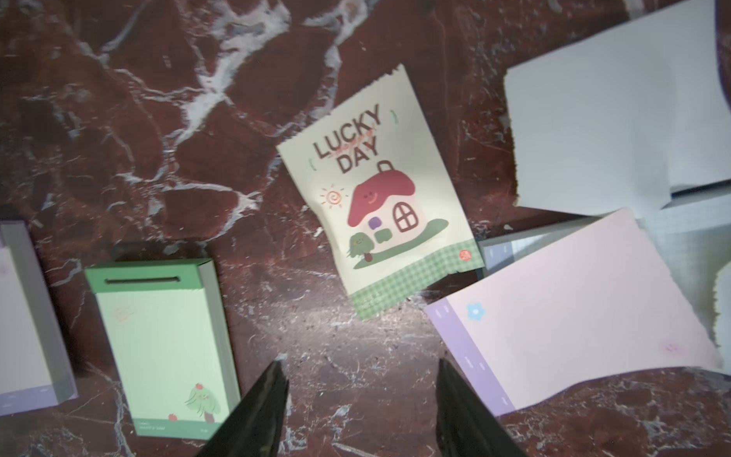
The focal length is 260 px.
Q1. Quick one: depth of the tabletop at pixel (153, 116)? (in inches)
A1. 7.0

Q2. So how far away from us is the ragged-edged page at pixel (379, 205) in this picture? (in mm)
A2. 176

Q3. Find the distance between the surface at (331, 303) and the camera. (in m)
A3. 0.194

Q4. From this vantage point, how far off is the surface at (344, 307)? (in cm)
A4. 19.4

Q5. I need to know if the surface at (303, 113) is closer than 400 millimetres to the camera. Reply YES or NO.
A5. YES

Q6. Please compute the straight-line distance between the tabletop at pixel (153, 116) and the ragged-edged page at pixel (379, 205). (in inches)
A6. 6.6

